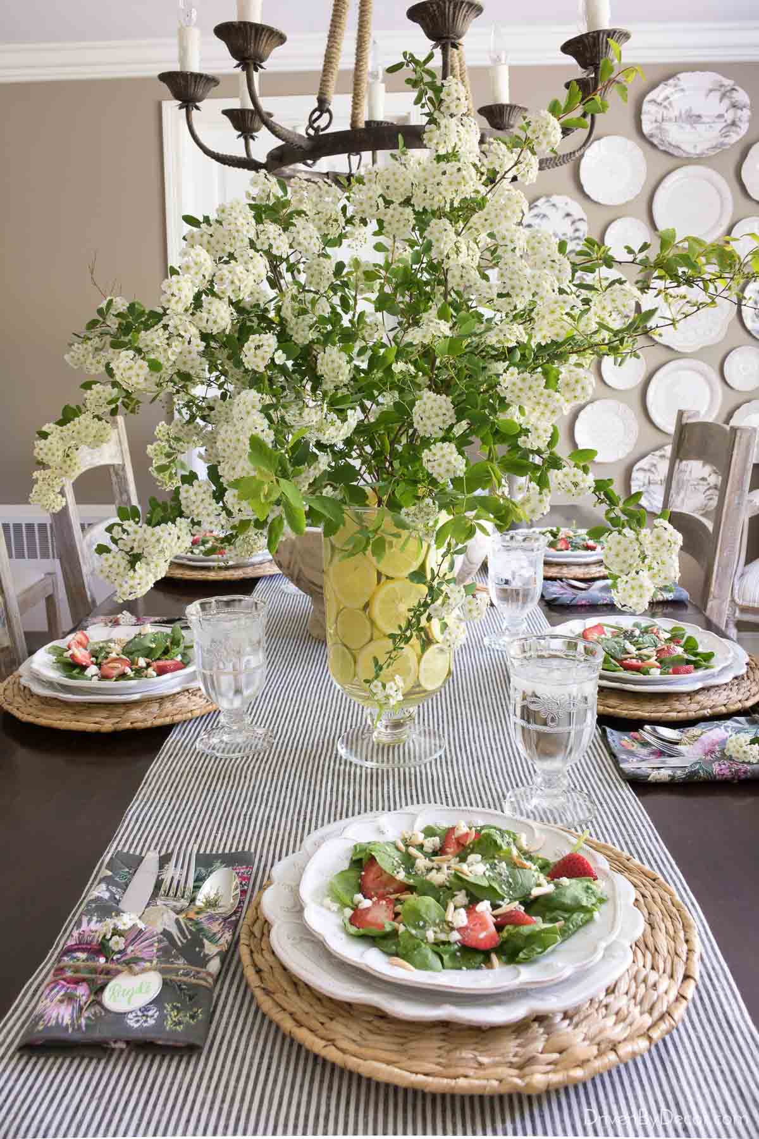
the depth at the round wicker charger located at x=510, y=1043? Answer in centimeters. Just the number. 93.2
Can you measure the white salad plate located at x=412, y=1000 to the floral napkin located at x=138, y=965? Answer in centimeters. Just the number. 21.3
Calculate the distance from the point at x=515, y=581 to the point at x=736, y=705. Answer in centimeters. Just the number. 36.5
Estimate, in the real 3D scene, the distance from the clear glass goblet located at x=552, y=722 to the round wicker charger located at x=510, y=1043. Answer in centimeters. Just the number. 41.2
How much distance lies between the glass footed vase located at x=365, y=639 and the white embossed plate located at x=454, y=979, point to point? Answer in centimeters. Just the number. 51.2
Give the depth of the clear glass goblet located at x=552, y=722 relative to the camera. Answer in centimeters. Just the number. 129.5
